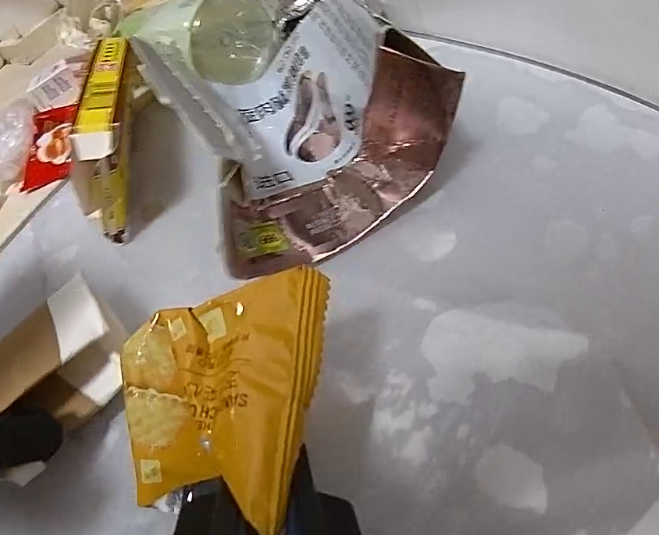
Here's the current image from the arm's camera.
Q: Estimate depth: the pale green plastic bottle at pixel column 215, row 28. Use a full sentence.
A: The pale green plastic bottle at pixel column 215, row 28 is at a depth of 244 millimeters.
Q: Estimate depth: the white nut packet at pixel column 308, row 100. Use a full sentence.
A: The white nut packet at pixel column 308, row 100 is at a depth of 220 millimeters.
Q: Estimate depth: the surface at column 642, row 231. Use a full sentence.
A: The surface at column 642, row 231 is at a depth of 160 millimeters.
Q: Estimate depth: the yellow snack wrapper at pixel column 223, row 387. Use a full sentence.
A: The yellow snack wrapper at pixel column 223, row 387 is at a depth of 104 millimeters.
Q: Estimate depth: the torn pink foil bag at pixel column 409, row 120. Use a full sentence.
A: The torn pink foil bag at pixel column 409, row 120 is at a depth of 175 millimeters.
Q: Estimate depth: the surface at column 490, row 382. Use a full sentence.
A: The surface at column 490, row 382 is at a depth of 143 millimeters.
